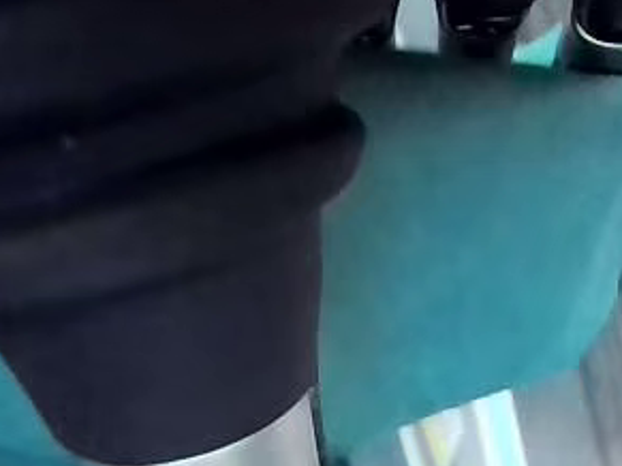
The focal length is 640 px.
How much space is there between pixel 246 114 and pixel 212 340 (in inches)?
0.78

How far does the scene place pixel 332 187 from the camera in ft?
0.203

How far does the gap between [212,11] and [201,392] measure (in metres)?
0.032

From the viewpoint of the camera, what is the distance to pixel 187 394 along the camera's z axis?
59 millimetres

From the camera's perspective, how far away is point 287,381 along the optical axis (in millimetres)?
64

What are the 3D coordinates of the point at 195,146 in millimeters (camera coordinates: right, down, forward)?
(-9, -7, 52)

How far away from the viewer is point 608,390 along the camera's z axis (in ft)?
1.312

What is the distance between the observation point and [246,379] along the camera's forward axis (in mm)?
60

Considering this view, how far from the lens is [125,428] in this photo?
60 millimetres

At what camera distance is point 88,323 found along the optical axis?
56mm

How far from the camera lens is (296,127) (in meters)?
0.057

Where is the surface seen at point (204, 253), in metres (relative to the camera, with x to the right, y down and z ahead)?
(-0.009, 0.002, 0.054)

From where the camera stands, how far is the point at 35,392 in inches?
2.56

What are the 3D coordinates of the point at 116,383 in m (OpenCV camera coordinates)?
(-0.017, 0.014, 0.058)
